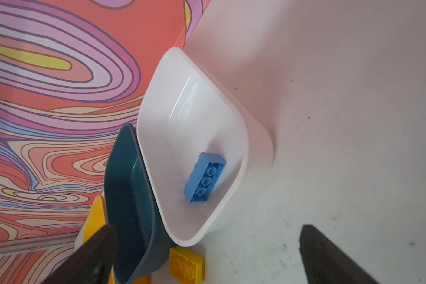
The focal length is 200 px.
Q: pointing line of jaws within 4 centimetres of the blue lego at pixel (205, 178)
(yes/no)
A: No.
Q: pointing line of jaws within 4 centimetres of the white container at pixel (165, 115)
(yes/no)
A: No.
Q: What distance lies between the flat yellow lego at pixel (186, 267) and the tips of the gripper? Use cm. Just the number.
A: 22.0
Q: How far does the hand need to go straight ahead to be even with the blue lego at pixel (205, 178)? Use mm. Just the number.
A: 142
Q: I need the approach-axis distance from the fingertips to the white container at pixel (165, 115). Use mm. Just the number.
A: 290
